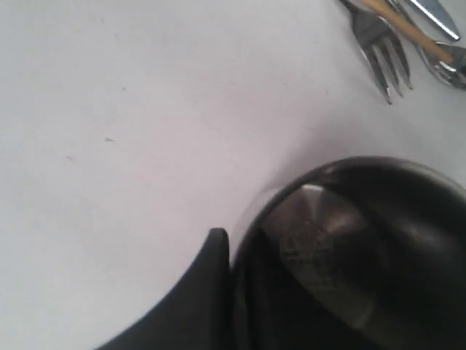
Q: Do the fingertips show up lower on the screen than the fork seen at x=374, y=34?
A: yes
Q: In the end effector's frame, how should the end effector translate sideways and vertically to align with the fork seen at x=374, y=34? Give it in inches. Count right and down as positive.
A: 3.1, -2.6
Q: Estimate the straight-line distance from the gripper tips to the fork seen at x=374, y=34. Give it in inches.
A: 5.9
